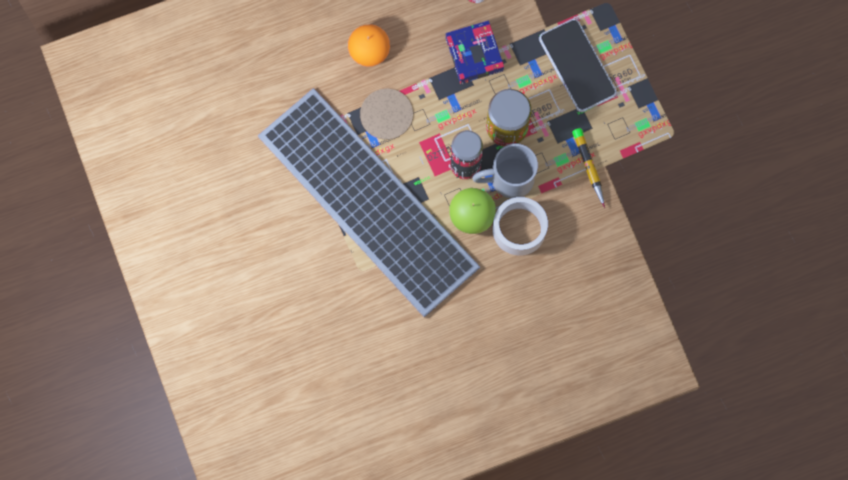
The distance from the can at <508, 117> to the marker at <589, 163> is 0.18 m.
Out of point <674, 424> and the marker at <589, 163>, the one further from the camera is point <674, 424>.
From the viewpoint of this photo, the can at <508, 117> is 3.19 m away.
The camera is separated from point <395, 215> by 3.24 m.
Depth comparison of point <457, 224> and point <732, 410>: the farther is point <732, 410>.
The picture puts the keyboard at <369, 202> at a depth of 3.25 m.
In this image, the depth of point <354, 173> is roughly 3.26 m.
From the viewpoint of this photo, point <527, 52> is 3.33 m away.
